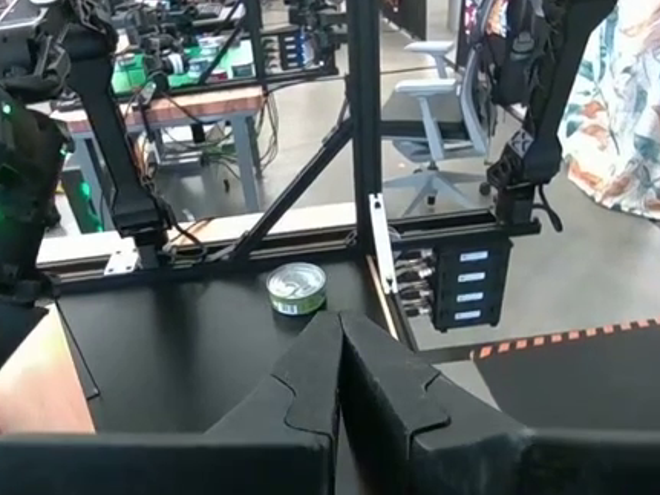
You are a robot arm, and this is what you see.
Prompt: I'd like the distance from the camera to the point at (187, 455).
Response: The camera is separated from the point at (187, 455) by 35 millimetres.

Prompt: What distance is the point at (268, 399) from the camera at?
Response: The range from the camera to the point at (268, 399) is 66 millimetres.

Prompt: Depth reading at the point at (117, 167)?
Response: The distance from the camera to the point at (117, 167) is 680 millimetres.

